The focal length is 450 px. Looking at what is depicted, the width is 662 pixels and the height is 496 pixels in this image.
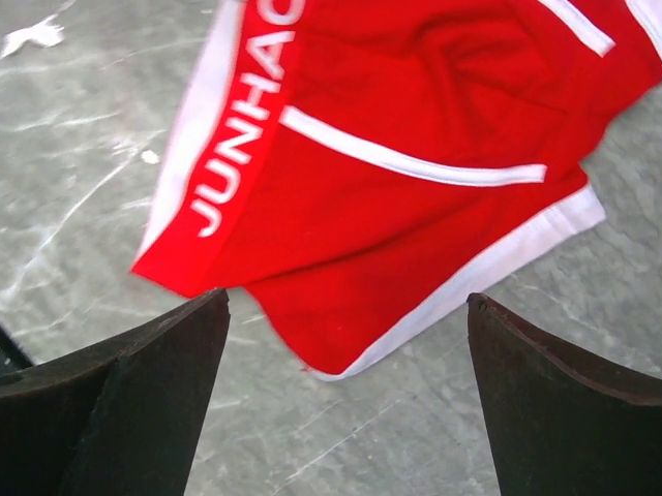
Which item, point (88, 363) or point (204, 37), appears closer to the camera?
point (88, 363)

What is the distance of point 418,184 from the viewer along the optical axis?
0.226 metres

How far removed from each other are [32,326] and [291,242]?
0.549ft

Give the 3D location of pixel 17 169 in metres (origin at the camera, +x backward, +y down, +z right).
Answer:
(-0.257, -0.043, -0.172)

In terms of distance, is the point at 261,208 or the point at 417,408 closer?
the point at 261,208

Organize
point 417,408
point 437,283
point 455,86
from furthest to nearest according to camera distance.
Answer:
point 417,408 → point 437,283 → point 455,86

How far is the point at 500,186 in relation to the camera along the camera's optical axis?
229 millimetres

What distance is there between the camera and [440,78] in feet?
0.699

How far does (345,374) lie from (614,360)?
16.4cm

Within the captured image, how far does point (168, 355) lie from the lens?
0.354 feet

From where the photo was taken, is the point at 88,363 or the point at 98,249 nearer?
the point at 88,363

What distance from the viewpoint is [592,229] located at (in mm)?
245

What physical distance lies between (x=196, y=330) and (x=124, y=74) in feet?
0.589

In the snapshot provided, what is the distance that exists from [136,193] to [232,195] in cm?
5.8

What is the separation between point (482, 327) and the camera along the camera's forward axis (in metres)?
0.128

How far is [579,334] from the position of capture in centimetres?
25.7

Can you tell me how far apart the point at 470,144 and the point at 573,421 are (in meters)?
0.170

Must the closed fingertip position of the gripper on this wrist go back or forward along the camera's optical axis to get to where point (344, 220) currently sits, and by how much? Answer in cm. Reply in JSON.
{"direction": "forward", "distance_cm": 8.2}

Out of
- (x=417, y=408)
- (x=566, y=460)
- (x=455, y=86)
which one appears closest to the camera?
(x=566, y=460)

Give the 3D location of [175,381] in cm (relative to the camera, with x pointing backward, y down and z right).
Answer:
(-11.2, 3.2, -3.8)

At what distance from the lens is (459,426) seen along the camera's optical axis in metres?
0.273

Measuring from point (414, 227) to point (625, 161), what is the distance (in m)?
0.125

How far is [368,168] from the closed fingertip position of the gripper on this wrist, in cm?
9.8

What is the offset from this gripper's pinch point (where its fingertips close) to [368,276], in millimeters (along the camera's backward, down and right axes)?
(-87, -3, 15)

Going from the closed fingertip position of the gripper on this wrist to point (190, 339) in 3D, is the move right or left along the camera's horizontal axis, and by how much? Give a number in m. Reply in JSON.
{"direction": "left", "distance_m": 0.042}

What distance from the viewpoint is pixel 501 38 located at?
21.3 centimetres

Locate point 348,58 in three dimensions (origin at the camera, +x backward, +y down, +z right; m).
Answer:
(-0.226, -0.096, 0.009)
